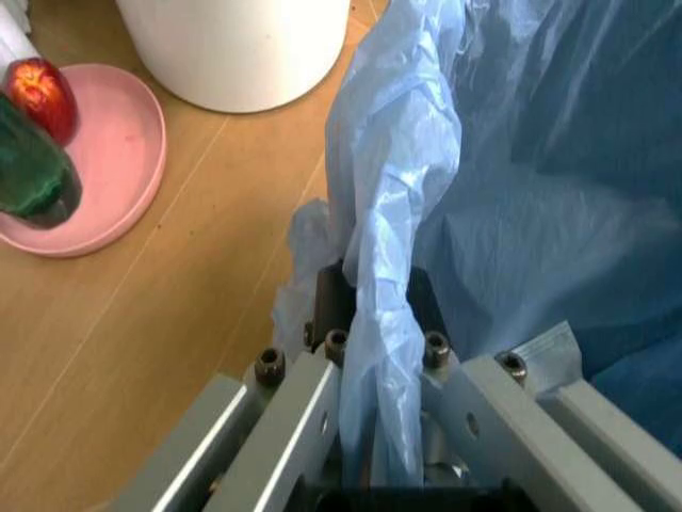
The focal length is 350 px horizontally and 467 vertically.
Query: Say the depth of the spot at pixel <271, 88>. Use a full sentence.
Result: The camera sees the spot at pixel <271, 88> at a depth of 476 mm.
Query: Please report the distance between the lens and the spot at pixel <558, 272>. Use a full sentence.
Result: The spot at pixel <558, 272> lies at roughly 218 mm from the camera.
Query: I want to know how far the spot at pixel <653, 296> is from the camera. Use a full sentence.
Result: The depth of the spot at pixel <653, 296> is 197 mm.
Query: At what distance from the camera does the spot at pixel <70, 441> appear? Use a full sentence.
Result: The camera's distance to the spot at pixel <70, 441> comes out to 352 mm.
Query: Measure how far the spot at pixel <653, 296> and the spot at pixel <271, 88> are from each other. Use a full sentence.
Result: The actual distance between the spot at pixel <653, 296> and the spot at pixel <271, 88> is close to 439 mm.
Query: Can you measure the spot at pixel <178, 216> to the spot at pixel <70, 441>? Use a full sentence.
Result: The segment joining the spot at pixel <178, 216> and the spot at pixel <70, 441> has a length of 217 mm.
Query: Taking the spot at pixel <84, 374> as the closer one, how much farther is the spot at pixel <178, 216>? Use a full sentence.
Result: With the spot at pixel <84, 374> set to zero depth, the spot at pixel <178, 216> sits at 70 mm.
